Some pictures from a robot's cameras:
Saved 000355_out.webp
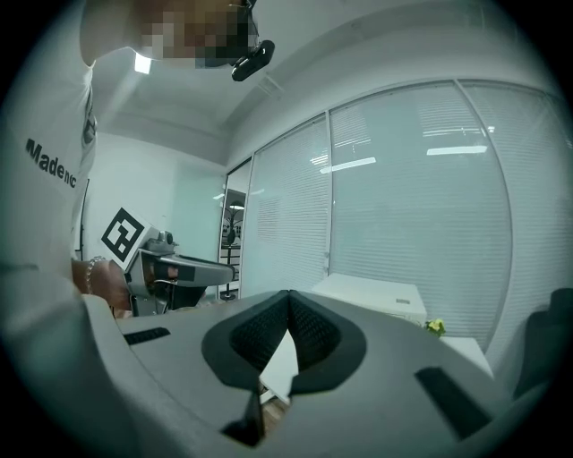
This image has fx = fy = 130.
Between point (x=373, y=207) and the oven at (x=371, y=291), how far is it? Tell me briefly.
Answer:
Looks like 47.5 centimeters.
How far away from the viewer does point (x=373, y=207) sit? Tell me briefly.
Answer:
Point (x=373, y=207) sits about 67.6 centimeters away.
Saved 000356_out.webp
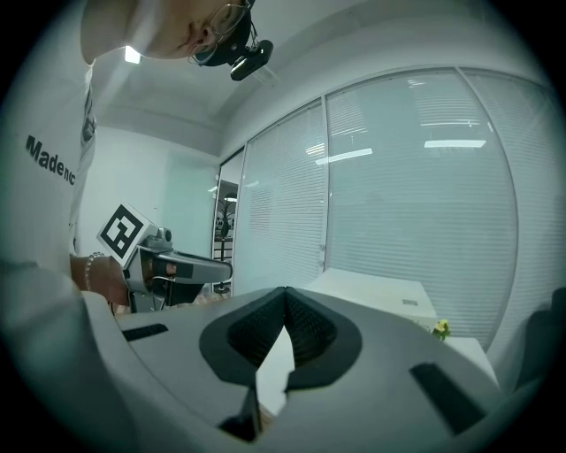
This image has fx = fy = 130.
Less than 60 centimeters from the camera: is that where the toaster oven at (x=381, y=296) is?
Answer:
Yes.
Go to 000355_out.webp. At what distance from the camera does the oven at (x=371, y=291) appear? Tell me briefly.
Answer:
Roughly 40.0 centimeters from the viewpoint.
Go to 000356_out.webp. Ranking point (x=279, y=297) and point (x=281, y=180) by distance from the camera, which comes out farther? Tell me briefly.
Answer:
Point (x=281, y=180).
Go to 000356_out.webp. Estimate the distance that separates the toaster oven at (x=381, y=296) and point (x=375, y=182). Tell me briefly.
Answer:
Straight line: 55.1 centimeters.
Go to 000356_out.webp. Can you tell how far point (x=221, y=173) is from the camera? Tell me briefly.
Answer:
215.2 centimeters.
